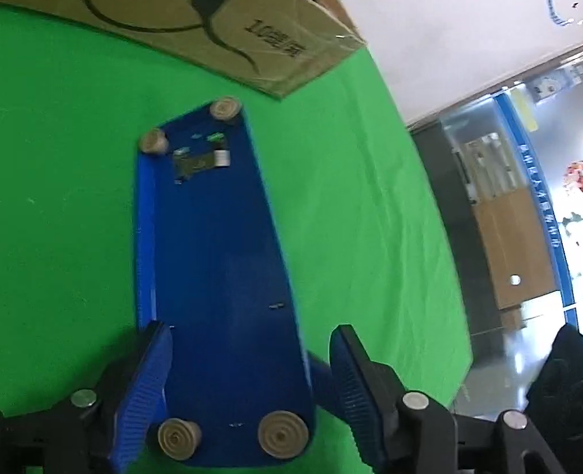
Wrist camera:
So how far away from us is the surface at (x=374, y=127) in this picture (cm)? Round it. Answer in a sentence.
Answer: The camera's distance to the surface at (x=374, y=127) comes out to 45 cm.
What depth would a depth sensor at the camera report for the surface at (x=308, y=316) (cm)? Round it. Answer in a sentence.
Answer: The depth of the surface at (x=308, y=316) is 21 cm.
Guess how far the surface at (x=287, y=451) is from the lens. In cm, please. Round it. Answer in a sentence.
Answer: Looking through the camera, the surface at (x=287, y=451) is about 9 cm away.
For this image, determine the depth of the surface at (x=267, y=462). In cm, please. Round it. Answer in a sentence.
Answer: The distance between the lens and the surface at (x=267, y=462) is 10 cm.
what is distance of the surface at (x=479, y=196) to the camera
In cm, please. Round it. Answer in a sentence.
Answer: From the lens, the surface at (x=479, y=196) is about 212 cm away.
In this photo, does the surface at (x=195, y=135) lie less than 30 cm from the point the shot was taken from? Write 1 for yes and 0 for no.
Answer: 1
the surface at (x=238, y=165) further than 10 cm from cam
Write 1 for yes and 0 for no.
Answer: 1
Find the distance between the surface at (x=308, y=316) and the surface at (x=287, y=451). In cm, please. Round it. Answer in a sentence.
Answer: Measured in 3D, the distance from the surface at (x=308, y=316) to the surface at (x=287, y=451) is 12 cm.
